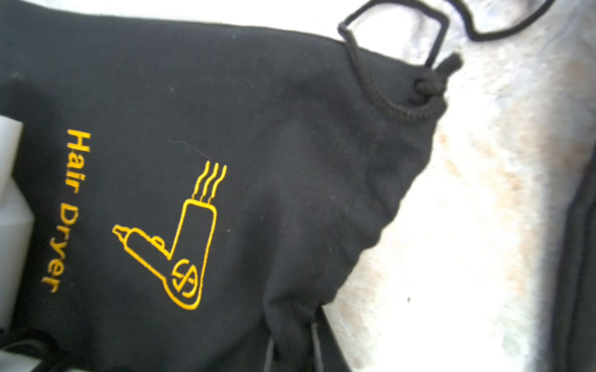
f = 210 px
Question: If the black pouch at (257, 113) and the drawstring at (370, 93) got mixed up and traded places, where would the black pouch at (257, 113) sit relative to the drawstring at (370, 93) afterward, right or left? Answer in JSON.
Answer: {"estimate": "right"}

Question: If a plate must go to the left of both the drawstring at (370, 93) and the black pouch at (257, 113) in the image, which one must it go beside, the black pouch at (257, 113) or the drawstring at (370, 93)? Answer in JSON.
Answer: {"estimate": "the black pouch"}

